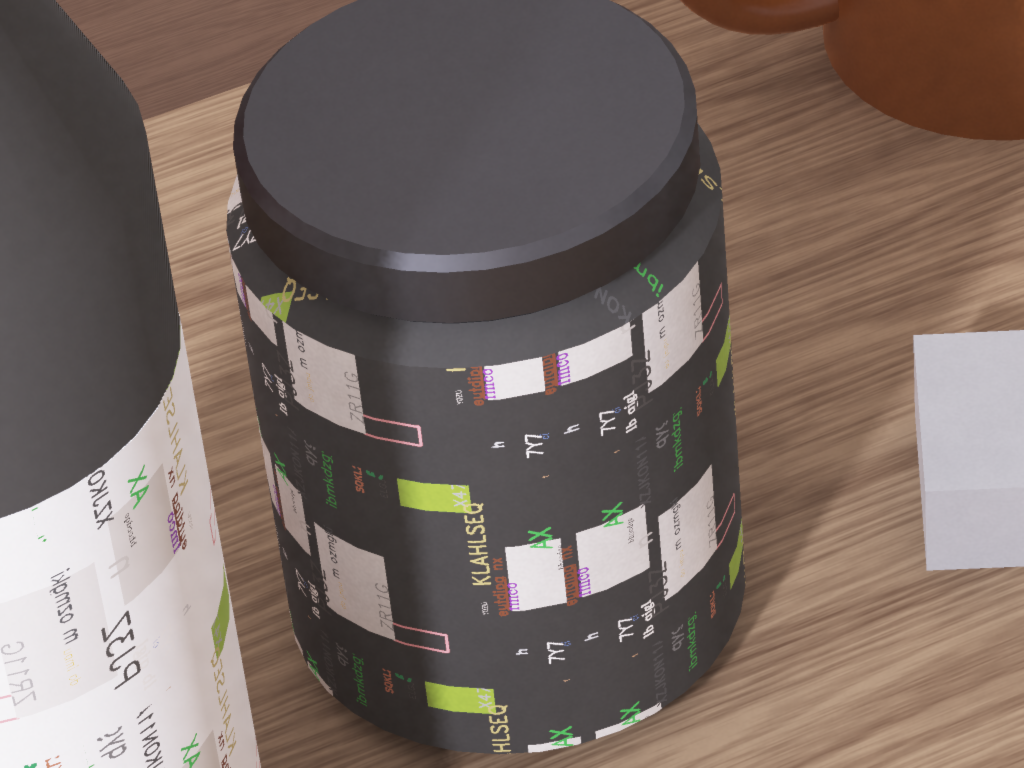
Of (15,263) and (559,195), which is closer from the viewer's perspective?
(15,263)

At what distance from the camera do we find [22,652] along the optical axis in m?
0.615

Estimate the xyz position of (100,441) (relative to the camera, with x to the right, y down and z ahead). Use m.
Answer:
(-0.059, 0.008, 0.601)

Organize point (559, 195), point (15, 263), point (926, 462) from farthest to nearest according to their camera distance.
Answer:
point (926, 462)
point (559, 195)
point (15, 263)

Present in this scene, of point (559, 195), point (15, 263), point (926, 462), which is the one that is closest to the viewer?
point (15, 263)

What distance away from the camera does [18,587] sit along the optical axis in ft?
1.991

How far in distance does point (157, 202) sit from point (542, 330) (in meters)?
0.099

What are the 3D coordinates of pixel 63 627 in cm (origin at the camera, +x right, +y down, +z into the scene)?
(-6.6, 3.6, 61.6)

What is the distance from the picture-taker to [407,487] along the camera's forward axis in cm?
70.9

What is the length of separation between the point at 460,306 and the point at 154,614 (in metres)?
0.085

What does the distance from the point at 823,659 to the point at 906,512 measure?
0.041 meters

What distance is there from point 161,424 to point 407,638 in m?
0.132

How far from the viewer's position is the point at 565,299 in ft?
2.250

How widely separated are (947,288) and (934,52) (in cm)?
5.4

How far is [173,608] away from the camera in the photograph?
2.077 ft

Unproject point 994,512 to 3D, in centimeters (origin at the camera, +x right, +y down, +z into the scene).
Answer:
(8.9, 2.4, 77.4)

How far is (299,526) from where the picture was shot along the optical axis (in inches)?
29.04

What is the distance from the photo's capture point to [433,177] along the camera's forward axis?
692 millimetres

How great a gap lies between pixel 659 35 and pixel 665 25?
0.198 metres

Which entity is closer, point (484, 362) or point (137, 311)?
point (137, 311)

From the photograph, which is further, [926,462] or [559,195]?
[926,462]

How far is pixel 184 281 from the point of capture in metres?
0.863

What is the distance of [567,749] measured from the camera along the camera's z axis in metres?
0.758
